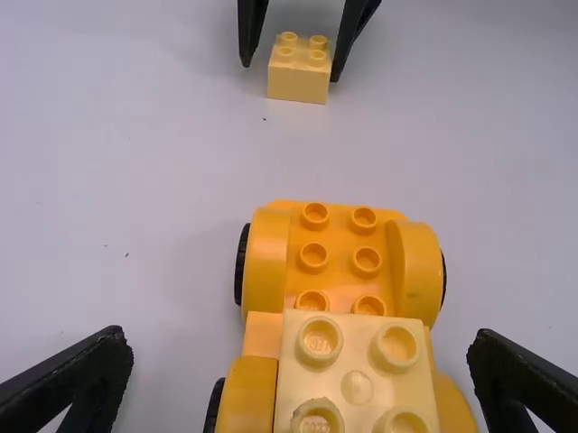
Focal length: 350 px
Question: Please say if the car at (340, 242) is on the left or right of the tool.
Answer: I'm going with right.

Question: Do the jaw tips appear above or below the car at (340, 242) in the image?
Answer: In the image, the jaw tips are below the car at (340, 242).

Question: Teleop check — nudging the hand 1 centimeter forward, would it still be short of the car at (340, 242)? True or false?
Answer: True.

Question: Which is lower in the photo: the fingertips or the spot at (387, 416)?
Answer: In the photo, the spot at (387, 416) appears lower than the fingertips.

